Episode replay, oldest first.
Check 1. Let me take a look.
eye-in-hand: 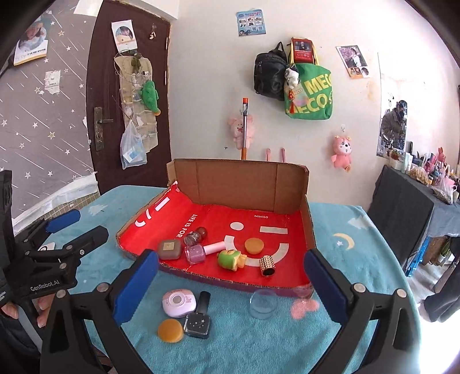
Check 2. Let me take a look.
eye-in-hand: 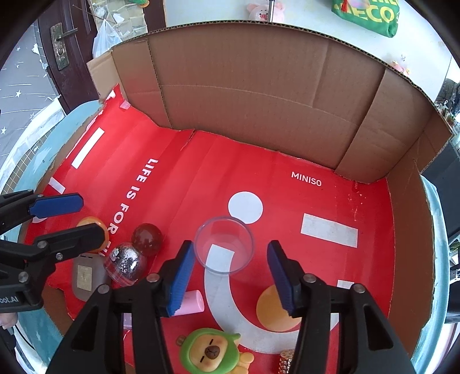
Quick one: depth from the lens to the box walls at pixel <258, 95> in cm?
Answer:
14.1
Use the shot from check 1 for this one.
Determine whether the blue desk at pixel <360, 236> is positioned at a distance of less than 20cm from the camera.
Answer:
no
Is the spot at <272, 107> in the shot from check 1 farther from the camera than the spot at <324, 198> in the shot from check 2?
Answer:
yes
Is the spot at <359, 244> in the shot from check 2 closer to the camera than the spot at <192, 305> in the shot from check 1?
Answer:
yes
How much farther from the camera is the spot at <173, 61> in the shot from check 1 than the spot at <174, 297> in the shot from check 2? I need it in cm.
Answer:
106.0
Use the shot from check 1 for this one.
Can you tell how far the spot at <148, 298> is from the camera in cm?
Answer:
23.7
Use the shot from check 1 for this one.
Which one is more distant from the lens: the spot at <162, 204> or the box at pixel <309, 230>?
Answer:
spot at <162, 204>
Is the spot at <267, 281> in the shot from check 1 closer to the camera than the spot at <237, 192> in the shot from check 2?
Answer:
no
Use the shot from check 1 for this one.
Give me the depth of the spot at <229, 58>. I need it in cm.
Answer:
102.8
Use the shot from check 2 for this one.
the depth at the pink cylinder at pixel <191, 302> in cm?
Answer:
10.3
